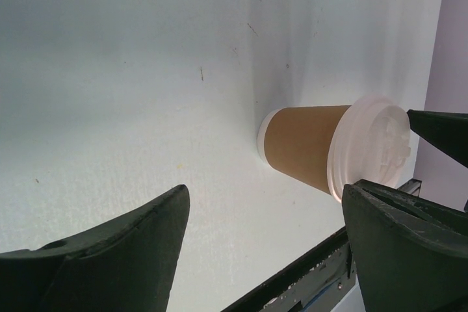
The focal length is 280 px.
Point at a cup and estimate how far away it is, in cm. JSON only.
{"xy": [334, 145], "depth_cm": 21.0}
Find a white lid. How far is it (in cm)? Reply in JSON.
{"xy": [368, 153], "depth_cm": 21.6}
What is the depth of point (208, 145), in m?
0.24
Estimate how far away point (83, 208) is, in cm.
17.7
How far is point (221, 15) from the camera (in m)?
0.22
